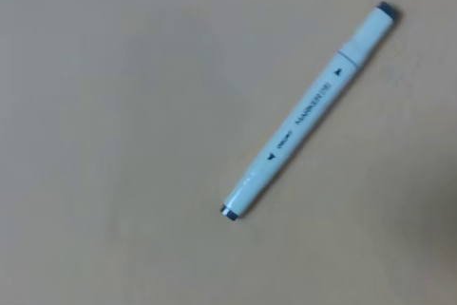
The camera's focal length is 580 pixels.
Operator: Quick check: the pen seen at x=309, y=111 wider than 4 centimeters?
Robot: No
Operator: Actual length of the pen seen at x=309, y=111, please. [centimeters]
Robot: My estimate is 15.2 centimeters.
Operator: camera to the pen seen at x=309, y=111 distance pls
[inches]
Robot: 13.0 inches from the camera.
